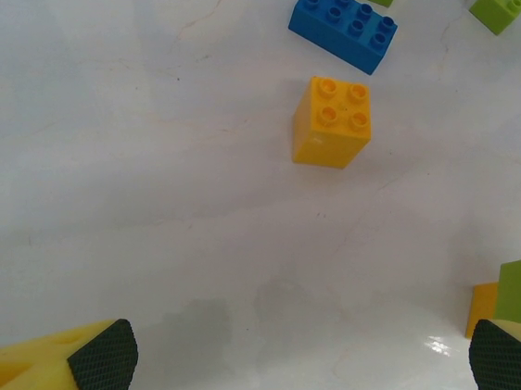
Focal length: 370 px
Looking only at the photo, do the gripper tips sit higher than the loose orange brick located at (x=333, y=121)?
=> no
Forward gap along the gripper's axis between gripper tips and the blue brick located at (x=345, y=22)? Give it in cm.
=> 18.4
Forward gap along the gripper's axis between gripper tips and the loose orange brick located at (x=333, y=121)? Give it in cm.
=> 10.5
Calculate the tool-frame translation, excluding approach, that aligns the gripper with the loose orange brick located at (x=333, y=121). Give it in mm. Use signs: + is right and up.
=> [15, 31]
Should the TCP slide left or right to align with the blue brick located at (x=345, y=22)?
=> right
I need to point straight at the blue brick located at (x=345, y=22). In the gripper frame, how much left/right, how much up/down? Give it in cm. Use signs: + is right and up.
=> [2.7, 7.5]
